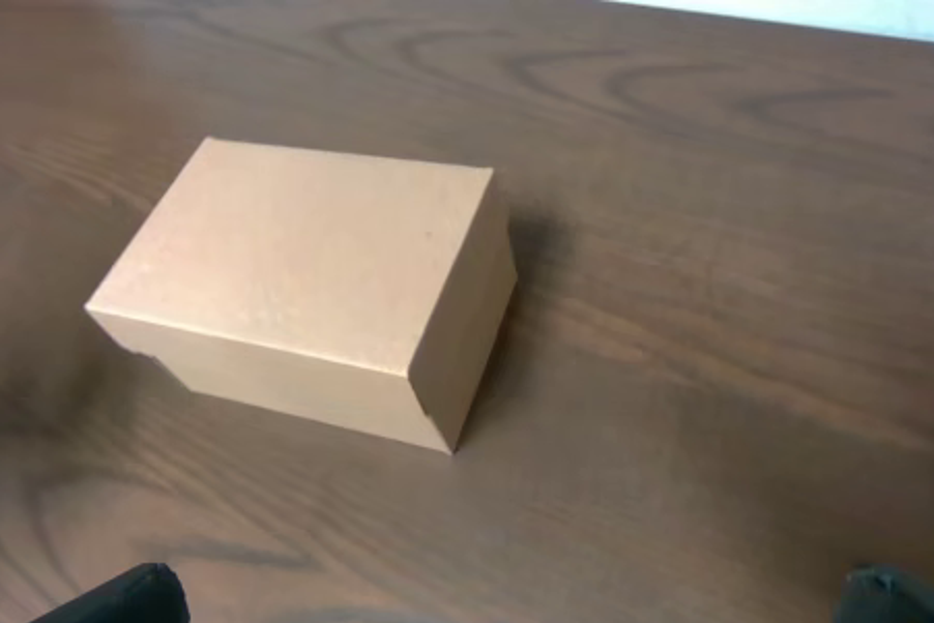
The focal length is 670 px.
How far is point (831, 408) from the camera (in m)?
0.37
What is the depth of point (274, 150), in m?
0.40
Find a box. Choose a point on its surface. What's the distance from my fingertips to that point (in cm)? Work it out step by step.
Where the fingertips would meet: at (501, 616), depth: about 9.5 cm
Box: at (309, 282), depth: about 34.2 cm
Ahead = object depth - fingertip depth = 34.2 - 9.5 = 24.7 cm
Right of the fingertips: about -9.8 cm
Down from the fingertips: about -7.9 cm
Distance = sqrt(ahead^2 + right^2 + down^2) = sqrt(24.7^2 + (-9.8)^2 + (-7.9)^2) = 27.7 cm
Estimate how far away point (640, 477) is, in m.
0.37
